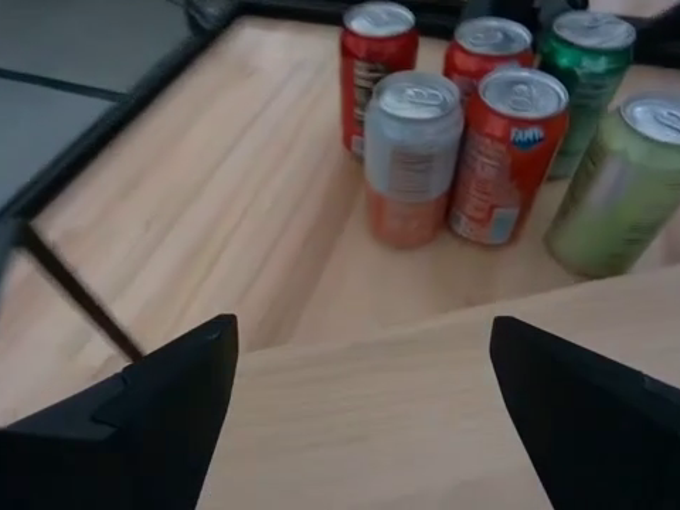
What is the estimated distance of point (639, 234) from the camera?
30.8 cm

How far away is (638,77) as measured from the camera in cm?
51.3

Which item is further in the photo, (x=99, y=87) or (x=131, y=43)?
(x=131, y=43)

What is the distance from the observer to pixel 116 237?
397 mm

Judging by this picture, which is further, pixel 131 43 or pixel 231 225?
pixel 131 43

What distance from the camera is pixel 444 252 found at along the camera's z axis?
1.221 feet

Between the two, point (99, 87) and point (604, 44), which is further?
point (99, 87)

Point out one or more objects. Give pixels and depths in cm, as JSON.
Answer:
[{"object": "orange can", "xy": [505, 139], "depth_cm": 28.9}, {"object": "silver-and-orange can", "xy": [410, 160], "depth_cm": 30.1}]

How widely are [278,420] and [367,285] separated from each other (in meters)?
0.14

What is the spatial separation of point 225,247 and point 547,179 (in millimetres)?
293

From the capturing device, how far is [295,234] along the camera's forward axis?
0.39 meters

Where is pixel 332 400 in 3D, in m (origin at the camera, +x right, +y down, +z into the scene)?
(-0.005, 0.082, 0.259)

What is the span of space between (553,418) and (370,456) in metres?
0.17

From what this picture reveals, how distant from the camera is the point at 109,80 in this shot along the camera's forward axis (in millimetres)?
2165

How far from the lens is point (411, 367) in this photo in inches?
10.65

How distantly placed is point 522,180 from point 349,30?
176mm

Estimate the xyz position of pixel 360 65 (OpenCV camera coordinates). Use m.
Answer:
(0.016, -0.148, 0.360)

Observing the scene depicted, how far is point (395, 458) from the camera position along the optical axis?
0.786ft
